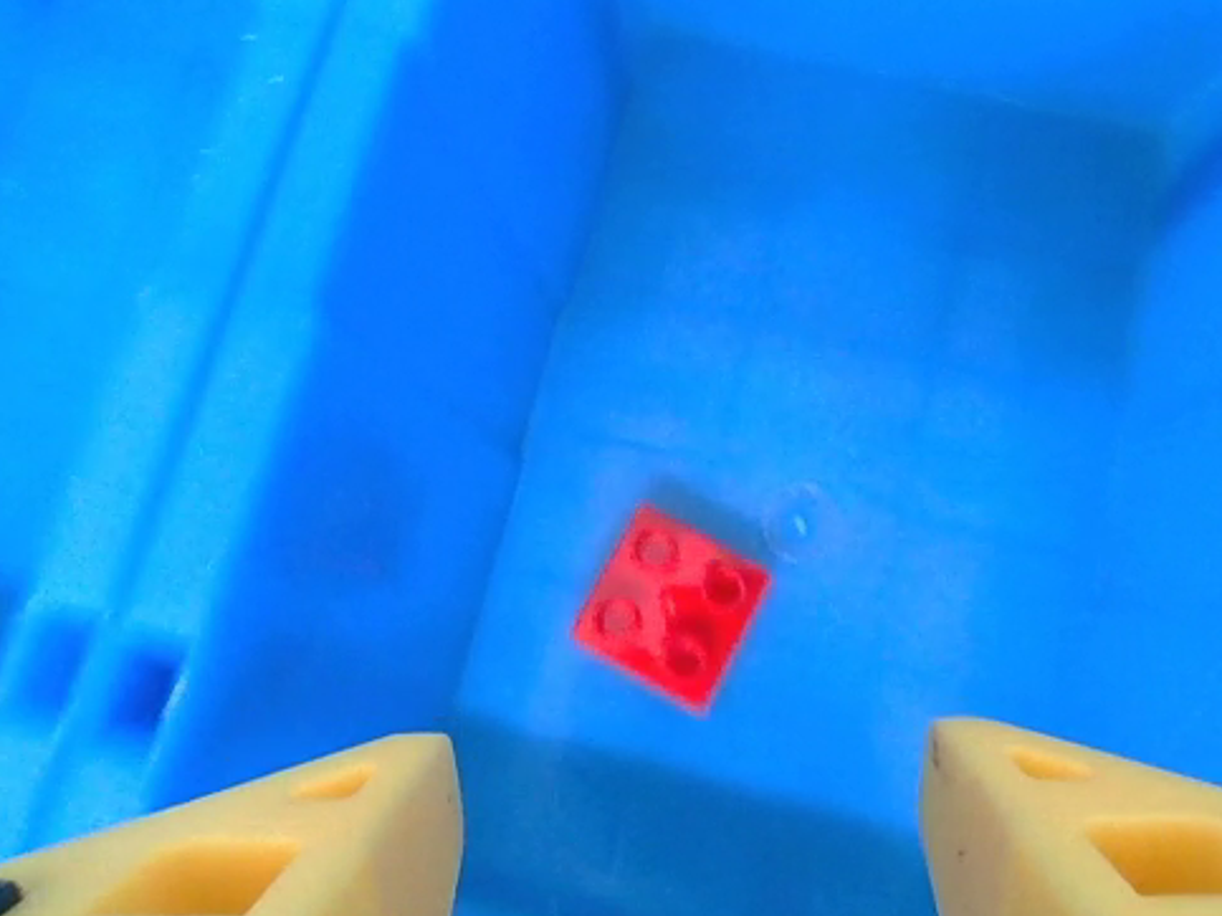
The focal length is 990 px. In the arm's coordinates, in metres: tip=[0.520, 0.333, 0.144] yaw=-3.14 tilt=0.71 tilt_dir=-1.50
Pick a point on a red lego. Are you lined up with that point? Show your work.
Red lego: pixel (666, 613)
Where the gripper would land if lowered straight down: (722, 717)
Offset right in the picture ≈ -0.011 m
Offset up in the picture ≈ 0.020 m
Picture right, in the arm's axes = (cos(yaw), sin(yaw)) = (cos(-3.14), sin(-3.14)) = (-1.000, -0.002)
Picture up, in the arm's axes = (-sin(yaw), cos(yaw)) = (0.002, -1.000)
Move = offset right × picture right + offset up × picture up = -0.011 × (-1.000, -0.002) + 0.020 × (0.002, -1.000) = (0.011, -0.020) m
Goal = tip + move = (0.520, 0.333) + (0.011, -0.020) = (0.531, 0.313) m
Distance to move = √(0.011² + (-0.020)²) = 0.023 m
Lined up (within 0.02 m)? 0.023 ≥ 0.02, so no
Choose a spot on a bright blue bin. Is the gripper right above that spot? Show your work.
Bright blue bin: pixel (942, 193)
Where the gripper would land if lowered straight down: (722, 717)
Offset right in the picture ≈ 0.054 m
Offset up in the picture ≈ 0.115 m
Picture right, in the arm's axes = (cos(yaw), sin(yaw)) = (cos(-3.14), sin(-3.14)) = (-1.000, -0.002)
Picture up, in the arm's axes = (-sin(yaw), cos(yaw)) = (0.002, -1.000)
Move = offset right × picture right + offset up × picture up = 0.054 × (-1.000, -0.002) + 0.115 × (0.002, -1.000) = (-0.054, -0.115) m
Goal = tip + move = (0.520, 0.333) + (-0.054, -0.115) = (0.466, 0.218) m
Distance to move = √((-0.054)² + (-0.115)²) = 0.127 m
Lined up (within 0.02 m)? 0.127 ≥ 0.02, so no
